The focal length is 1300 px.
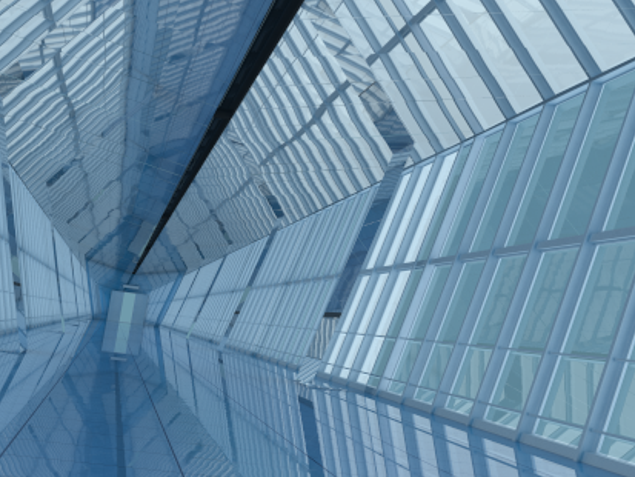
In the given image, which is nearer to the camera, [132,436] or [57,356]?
[132,436]

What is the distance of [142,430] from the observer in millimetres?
10685

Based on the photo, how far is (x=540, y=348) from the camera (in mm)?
31647

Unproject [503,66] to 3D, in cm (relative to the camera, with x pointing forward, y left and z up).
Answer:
(1585, -226, 203)

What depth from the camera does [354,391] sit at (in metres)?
23.4

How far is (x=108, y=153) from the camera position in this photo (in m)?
28.0

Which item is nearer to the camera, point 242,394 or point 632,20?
point 632,20

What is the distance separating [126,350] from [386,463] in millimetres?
21971

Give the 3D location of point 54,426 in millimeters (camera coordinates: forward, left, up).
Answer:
(10042, 1853, -1257)

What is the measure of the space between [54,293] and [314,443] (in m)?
31.2

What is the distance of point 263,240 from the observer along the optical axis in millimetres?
59016

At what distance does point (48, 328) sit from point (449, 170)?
20789mm

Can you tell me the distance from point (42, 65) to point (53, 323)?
22990mm

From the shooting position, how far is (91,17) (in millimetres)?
14827

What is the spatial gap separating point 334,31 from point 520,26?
1.97 m

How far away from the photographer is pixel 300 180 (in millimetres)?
30360

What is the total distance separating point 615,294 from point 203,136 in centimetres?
1349

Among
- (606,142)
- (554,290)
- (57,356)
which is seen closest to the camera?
(57,356)

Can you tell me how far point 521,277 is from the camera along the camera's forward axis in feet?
56.3

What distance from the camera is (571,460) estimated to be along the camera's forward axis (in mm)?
13044

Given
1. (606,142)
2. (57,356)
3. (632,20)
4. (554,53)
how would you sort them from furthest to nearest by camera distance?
(606,142), (57,356), (554,53), (632,20)

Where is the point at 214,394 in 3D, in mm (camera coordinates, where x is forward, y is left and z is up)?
(17034, 1237, -1790)

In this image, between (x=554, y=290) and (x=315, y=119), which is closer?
(x=315, y=119)
